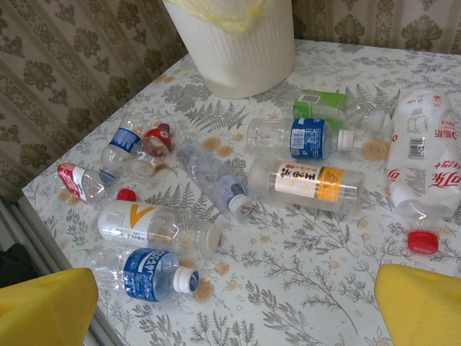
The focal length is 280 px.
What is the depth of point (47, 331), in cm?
7.1
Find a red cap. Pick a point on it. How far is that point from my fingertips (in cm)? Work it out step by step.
Where the fingertips would meet: at (236, 280), depth ≈ 9.3 cm
Red cap: at (423, 241), depth ≈ 30.5 cm
Ahead = object depth − fingertip depth = 30.5 − 9.3 = 21.2 cm
Right of the fingertips ≈ 20.8 cm
Down from the fingertips ≈ 4.0 cm
Total distance = √(ahead² + right² + down²) = √(21.2² + 20.8² + 4.0²) = 30.0 cm
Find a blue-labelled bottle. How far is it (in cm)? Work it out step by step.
Pixel: (226, 191)
Edges: (203, 191), (227, 167)
Size in pixels = √((227 − 203)² + (191 − 167)²) = 34 px
Real size ≈ 5.4 cm
Depth = focal length × real size ÷ size in pixels = 280 × 5.4 ÷ 34 = 44.5 cm
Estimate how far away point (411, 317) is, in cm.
7.6
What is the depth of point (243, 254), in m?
0.388
